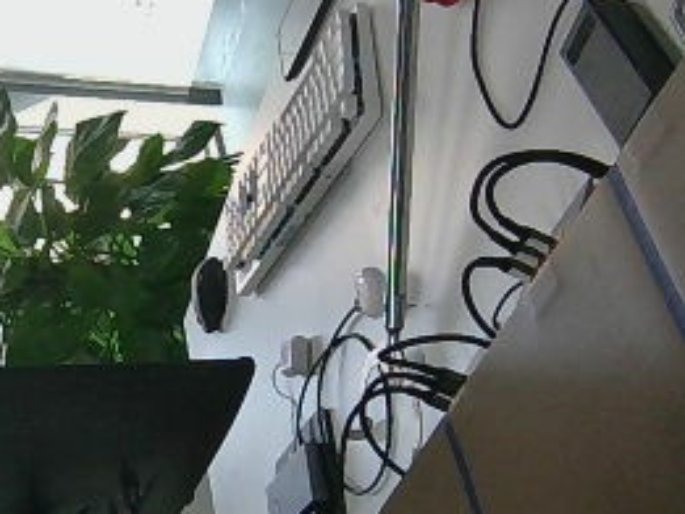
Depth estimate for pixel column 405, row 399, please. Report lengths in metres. Around 1.05 m.
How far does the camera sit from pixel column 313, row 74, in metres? Looks like 1.29 m.
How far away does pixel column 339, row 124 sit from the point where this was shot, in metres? It's roughly 1.21 m from the lens.
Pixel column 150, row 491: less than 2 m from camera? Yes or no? yes
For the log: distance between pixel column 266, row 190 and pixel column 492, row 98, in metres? Best guess: 0.49 m.
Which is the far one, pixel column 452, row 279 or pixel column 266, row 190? Pixel column 266, row 190 is further away.
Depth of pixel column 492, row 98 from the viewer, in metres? That's 0.98 m.
